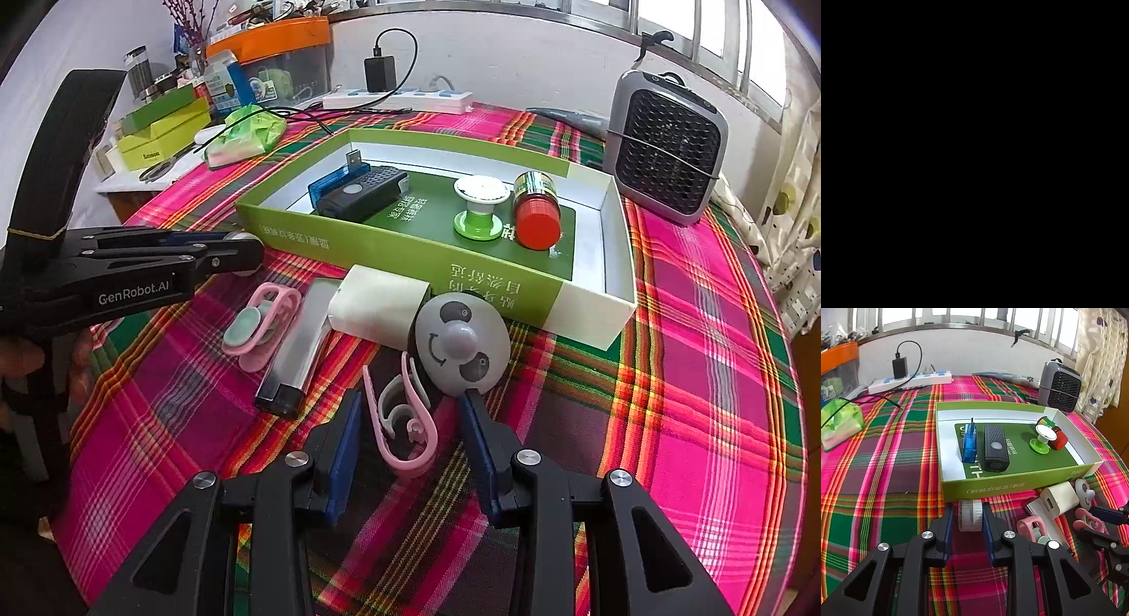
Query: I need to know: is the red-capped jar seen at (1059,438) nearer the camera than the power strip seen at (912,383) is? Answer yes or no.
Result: Yes
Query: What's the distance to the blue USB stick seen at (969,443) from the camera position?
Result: 16.2 cm
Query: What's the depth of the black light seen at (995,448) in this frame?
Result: 16.0 cm
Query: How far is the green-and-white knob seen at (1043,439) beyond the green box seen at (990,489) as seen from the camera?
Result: 5.6 cm
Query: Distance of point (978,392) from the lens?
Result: 34.2 cm
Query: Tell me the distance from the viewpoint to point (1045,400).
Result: 29.5 cm
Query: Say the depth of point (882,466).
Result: 15.4 cm
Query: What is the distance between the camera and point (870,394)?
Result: 31.4 cm
